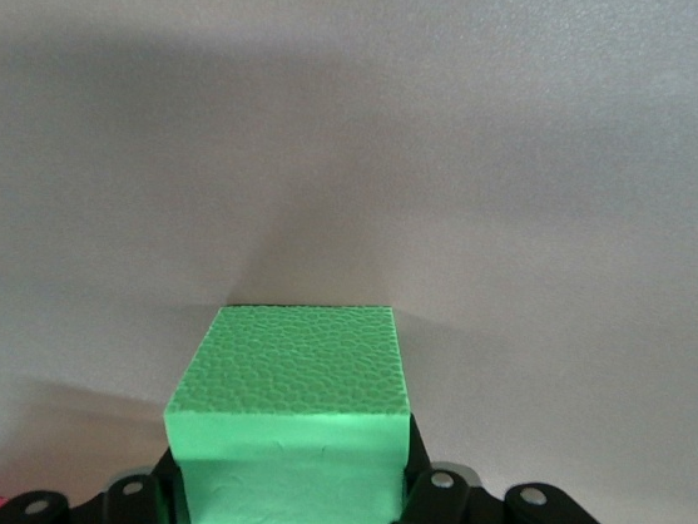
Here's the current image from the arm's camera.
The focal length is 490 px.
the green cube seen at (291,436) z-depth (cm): 11.6
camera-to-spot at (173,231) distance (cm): 15.9
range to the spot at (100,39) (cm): 13.6
